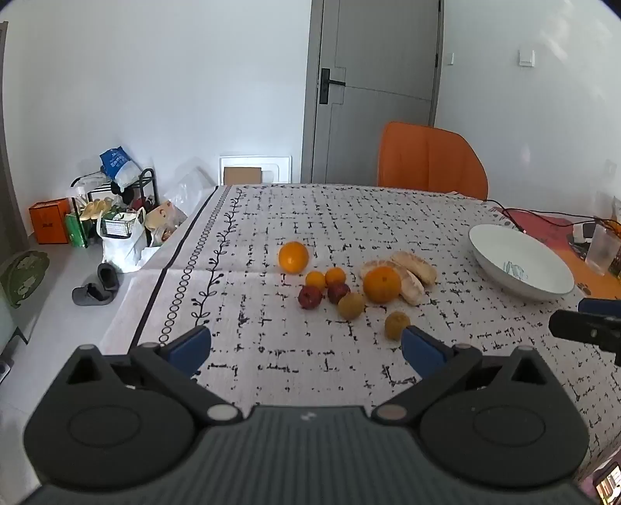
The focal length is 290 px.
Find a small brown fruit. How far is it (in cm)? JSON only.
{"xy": [350, 307], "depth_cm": 28.8}
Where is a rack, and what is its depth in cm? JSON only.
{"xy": [145, 179], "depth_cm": 161.9}
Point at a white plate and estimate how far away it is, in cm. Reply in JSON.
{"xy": [514, 258], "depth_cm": 41.7}
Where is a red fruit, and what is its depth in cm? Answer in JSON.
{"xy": [337, 290], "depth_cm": 30.9}
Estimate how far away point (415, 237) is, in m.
0.459
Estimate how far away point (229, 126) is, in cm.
162.9
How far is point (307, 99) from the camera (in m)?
1.581
